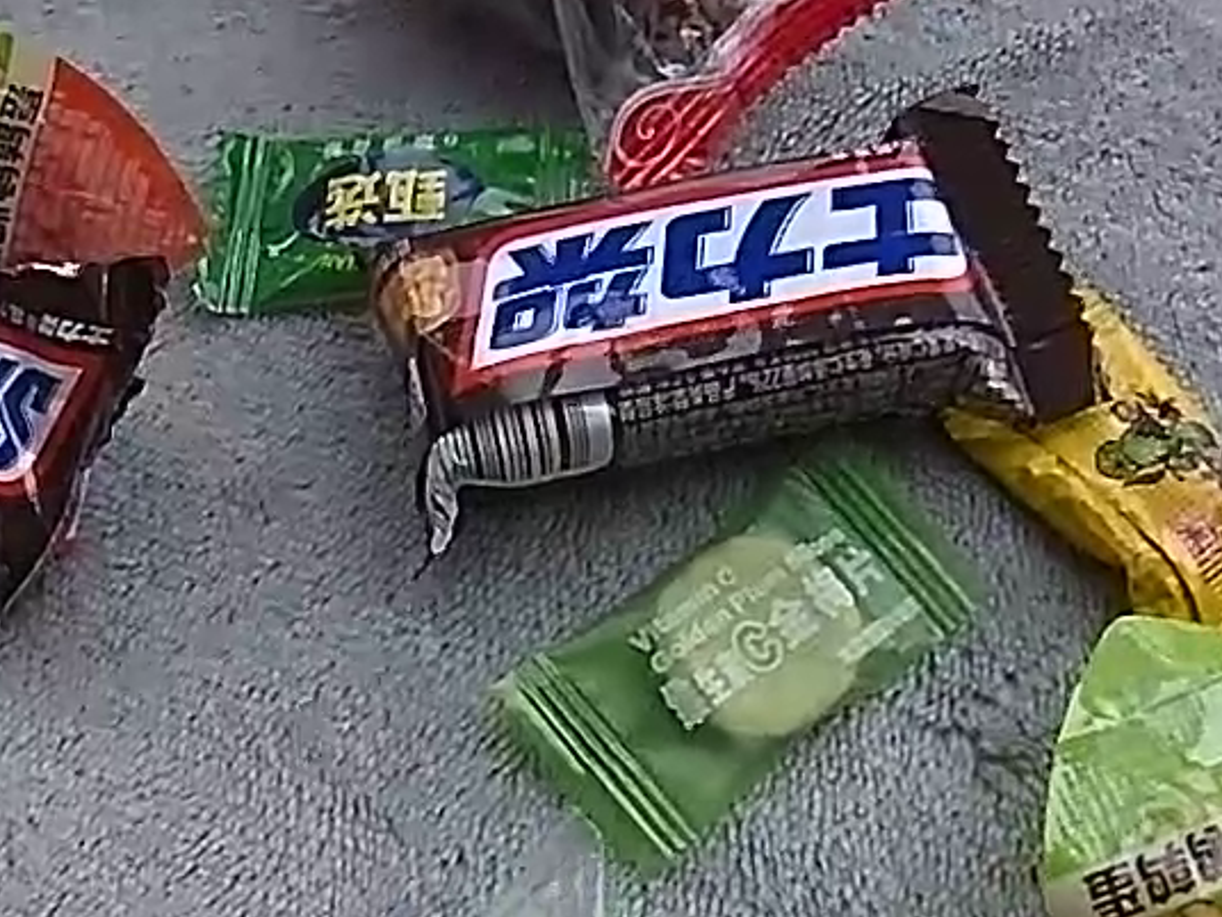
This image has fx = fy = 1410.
- Interpolating halfway from the green sweet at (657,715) toward the yellow packet at (1138,477), is the new point to the left or right of where you started?
- right
- If this photo were printed on thin paper and viewed through the back against a light, would the yellow packet at (1138,477) appear to the right or left of the green sweet?
- left
